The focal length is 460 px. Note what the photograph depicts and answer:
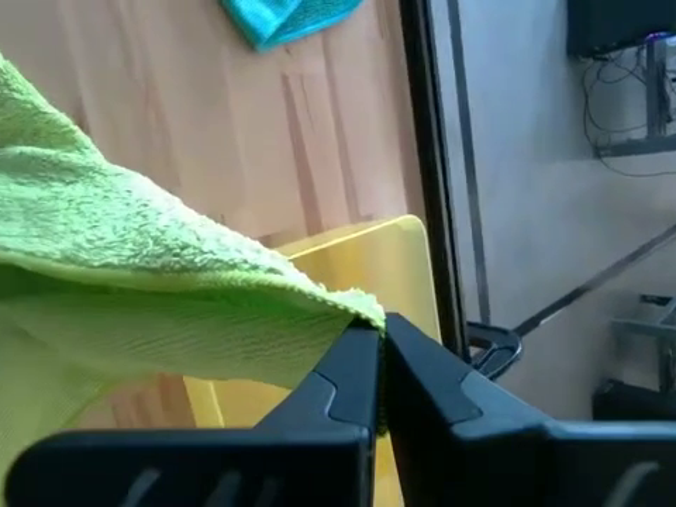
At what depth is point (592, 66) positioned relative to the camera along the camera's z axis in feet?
9.475

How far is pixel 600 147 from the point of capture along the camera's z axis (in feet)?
9.901

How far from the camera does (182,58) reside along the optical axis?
0.942ft

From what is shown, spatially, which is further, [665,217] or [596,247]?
[665,217]

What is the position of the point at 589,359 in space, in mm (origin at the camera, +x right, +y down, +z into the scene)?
(1646, 697, 2952)

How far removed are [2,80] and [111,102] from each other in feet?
0.195

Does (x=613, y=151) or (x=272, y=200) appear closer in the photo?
(x=272, y=200)

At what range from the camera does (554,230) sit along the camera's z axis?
2.638 metres

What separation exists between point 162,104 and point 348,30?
0.582ft

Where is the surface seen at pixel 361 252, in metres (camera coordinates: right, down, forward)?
(0.018, 0.000, 0.354)

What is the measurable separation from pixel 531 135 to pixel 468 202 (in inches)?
27.48

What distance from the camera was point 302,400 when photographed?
64 mm

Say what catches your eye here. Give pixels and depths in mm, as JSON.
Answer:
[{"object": "lime-green towel", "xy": [352, 307], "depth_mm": 107}]

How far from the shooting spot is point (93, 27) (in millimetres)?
254

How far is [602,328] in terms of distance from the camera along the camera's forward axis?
3073mm

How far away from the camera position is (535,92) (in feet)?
8.070

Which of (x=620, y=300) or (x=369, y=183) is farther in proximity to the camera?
(x=620, y=300)

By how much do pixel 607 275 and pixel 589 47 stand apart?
1.497m
